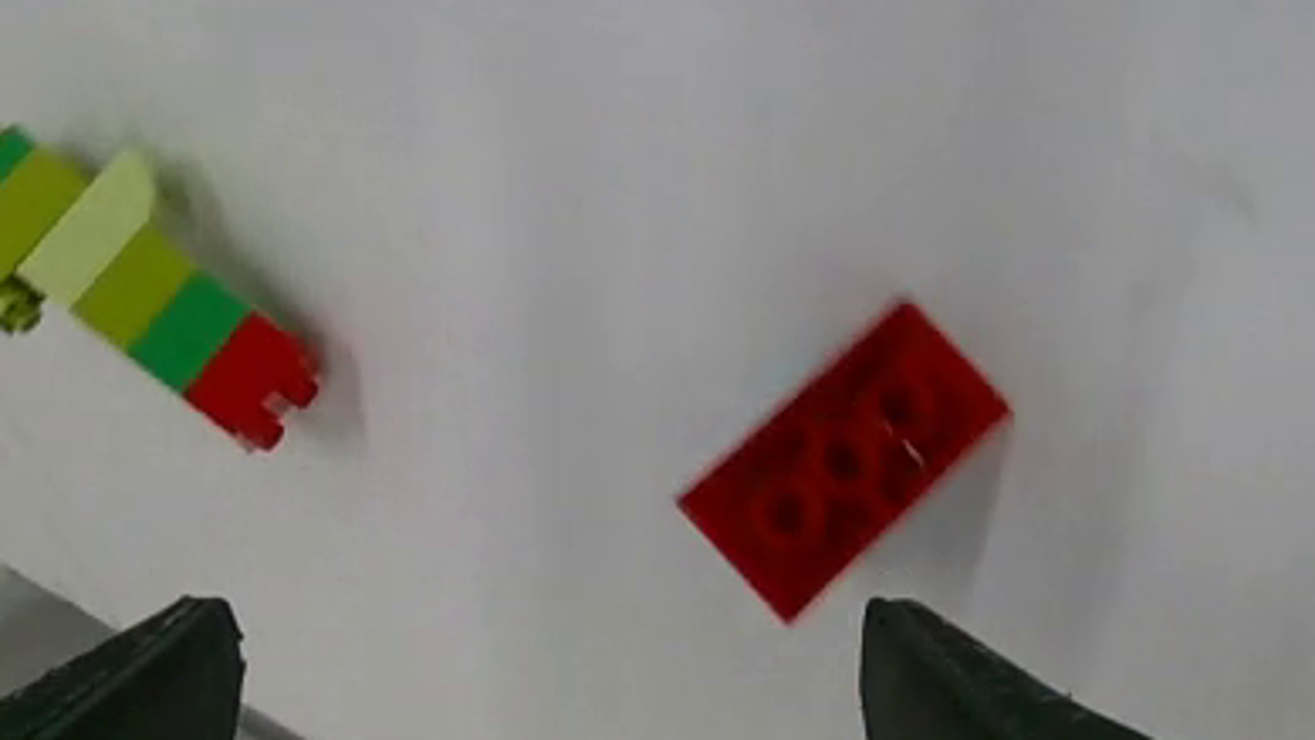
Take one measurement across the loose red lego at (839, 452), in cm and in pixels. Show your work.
Physical span ≈ 3.1 cm
Endpoints: (791, 399), (900, 519)
Span in the image = √((900 − 791)² + (519 − 399)²) = 162 px
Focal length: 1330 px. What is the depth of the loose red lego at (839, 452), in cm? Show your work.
Distance from the camera = focal length × physical span / span in the image = 1330 × 3.1 / 162 = 25.5 cm
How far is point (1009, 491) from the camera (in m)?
0.27
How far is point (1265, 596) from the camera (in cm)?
24.5
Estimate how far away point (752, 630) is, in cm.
33.4
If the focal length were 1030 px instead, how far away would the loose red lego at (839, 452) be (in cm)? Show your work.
Distance from the camera = focal length × physical span / span in the image = 1030 × 3.1 / 162 = 19.7 cm
